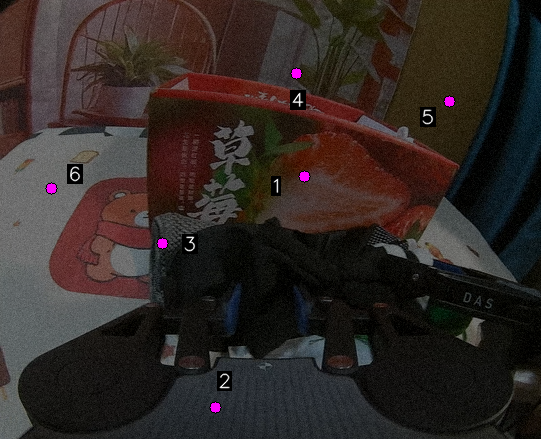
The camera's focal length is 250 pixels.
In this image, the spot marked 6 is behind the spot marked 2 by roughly 20 cm.
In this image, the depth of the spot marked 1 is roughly 20 cm.
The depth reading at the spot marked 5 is 58 cm.
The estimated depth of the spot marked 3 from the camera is 18 cm.
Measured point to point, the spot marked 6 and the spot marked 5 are 100 cm apart.
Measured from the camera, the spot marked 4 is 58 cm away.
